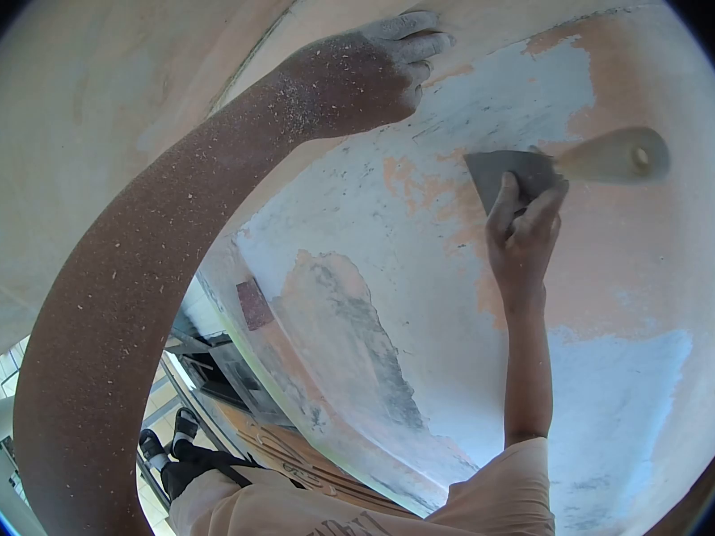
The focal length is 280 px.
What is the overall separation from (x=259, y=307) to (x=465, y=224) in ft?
1.390

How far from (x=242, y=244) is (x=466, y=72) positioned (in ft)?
1.608

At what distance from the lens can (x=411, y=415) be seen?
46.7cm

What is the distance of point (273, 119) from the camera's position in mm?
126

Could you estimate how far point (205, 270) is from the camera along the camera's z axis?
1.574 feet

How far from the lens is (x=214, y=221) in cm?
10.5

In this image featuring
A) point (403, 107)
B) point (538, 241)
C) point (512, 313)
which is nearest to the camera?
point (403, 107)

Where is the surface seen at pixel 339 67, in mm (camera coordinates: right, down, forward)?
(-9, -116, 128)

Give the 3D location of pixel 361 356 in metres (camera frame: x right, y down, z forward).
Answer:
(0.007, 0.156, 0.467)

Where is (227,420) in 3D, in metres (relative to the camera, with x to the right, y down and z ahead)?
(-1.343, 1.569, 2.293)

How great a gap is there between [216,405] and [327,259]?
2.720 meters

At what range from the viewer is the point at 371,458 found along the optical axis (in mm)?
553

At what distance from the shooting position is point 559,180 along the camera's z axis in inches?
5.75

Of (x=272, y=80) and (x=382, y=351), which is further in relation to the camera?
(x=382, y=351)

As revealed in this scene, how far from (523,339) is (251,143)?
10.91 inches

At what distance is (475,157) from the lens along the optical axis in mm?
234

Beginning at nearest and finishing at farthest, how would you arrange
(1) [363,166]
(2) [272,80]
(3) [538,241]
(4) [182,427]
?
(2) [272,80] < (3) [538,241] < (1) [363,166] < (4) [182,427]

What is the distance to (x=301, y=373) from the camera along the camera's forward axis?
1.896 feet

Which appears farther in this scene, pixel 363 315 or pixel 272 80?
pixel 363 315

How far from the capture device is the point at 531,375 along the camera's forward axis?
238 mm

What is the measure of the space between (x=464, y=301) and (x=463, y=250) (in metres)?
0.067

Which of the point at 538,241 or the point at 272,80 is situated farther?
the point at 538,241

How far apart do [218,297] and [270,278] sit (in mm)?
113
